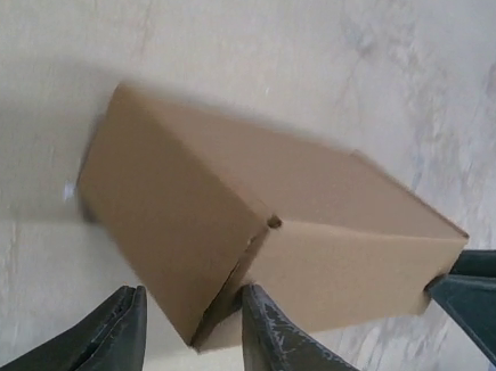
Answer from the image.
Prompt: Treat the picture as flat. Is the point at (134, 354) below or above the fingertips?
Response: The point at (134, 354) appears below the fingertips in the picture.

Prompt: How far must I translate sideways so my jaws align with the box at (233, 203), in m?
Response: Close to 0.012 m right.

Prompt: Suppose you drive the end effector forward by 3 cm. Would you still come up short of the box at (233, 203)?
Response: No

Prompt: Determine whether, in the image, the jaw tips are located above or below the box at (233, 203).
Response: The jaw tips appear below the box at (233, 203) in the image.

